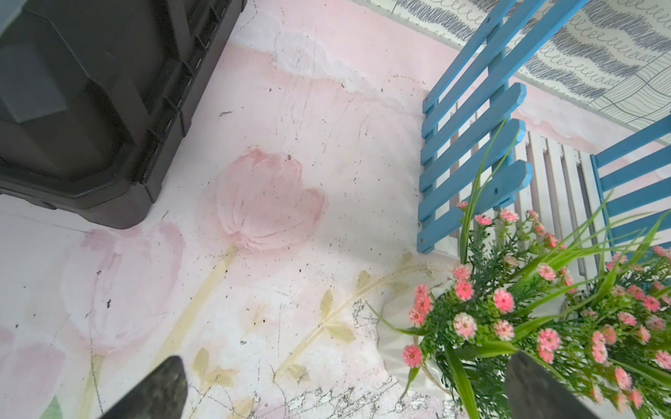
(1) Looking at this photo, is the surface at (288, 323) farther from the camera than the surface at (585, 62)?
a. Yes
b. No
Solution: b
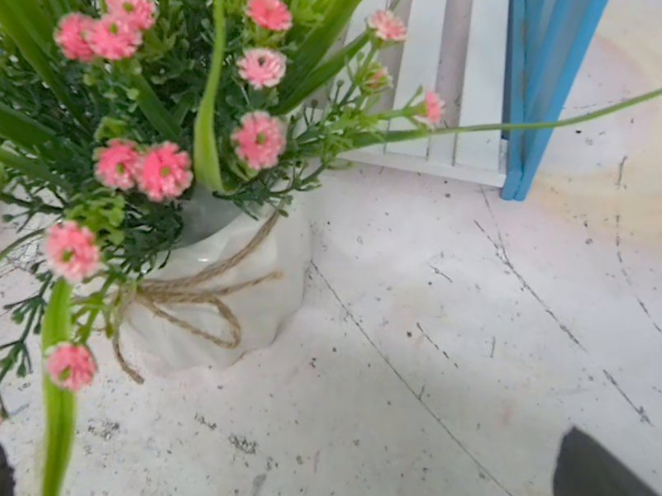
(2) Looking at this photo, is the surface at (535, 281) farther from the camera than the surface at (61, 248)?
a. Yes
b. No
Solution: a
